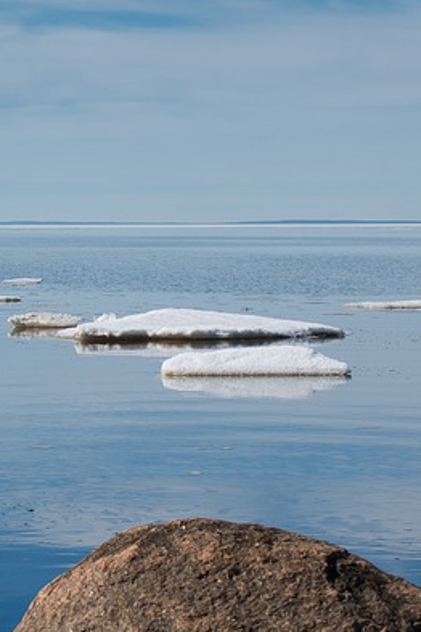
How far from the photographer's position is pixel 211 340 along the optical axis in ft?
80.8

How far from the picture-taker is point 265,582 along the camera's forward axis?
21.9 ft

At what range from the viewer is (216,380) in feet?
63.0

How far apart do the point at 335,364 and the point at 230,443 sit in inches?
226

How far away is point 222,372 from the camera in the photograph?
63.5 feet

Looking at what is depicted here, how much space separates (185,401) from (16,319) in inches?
457

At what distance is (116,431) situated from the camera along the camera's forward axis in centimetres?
1433

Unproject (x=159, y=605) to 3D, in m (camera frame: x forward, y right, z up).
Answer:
(6.66, -0.22, -1.27)

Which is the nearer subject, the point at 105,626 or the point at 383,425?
the point at 105,626

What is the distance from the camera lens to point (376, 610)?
6.61 metres

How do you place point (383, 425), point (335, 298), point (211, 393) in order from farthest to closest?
point (335, 298) → point (211, 393) → point (383, 425)

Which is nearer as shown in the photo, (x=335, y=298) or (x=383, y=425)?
(x=383, y=425)

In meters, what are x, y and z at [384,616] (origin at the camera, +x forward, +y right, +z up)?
(6.59, 0.76, -1.31)

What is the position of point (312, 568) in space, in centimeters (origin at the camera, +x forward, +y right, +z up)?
(674, 45, -112)

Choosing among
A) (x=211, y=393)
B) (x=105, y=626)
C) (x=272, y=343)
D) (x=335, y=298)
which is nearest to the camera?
(x=105, y=626)

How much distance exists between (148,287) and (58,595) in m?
43.0

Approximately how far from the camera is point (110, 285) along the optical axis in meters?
51.7

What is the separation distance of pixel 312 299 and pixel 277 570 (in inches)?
1309

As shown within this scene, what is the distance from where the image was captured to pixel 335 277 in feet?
190

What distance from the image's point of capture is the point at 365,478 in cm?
1144

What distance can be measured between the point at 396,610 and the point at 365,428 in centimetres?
768

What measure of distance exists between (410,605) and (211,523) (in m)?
1.02

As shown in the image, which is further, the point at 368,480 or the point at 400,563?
the point at 368,480
